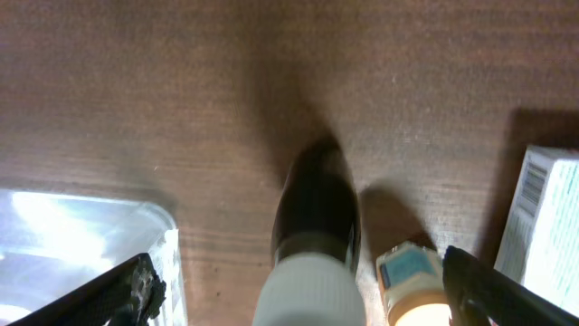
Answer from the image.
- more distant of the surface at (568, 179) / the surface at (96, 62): The surface at (96, 62)
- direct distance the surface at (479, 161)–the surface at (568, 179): 4 centimetres
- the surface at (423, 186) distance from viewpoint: 17 centimetres
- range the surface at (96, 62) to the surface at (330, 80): 14 centimetres
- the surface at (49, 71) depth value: 18 centimetres
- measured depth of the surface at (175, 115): 18 centimetres
